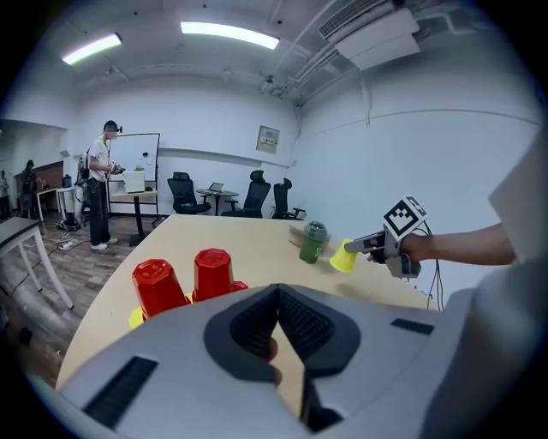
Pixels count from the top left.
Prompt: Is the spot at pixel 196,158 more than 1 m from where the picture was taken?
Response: Yes

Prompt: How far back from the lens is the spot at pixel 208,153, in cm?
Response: About 229.7 cm

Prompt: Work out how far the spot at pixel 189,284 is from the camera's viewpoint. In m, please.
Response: About 0.274 m

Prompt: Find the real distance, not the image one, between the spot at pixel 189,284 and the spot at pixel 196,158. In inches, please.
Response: About 110.1 in

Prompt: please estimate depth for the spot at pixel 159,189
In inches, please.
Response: About 83.7 in

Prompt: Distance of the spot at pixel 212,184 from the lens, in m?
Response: About 2.294 m

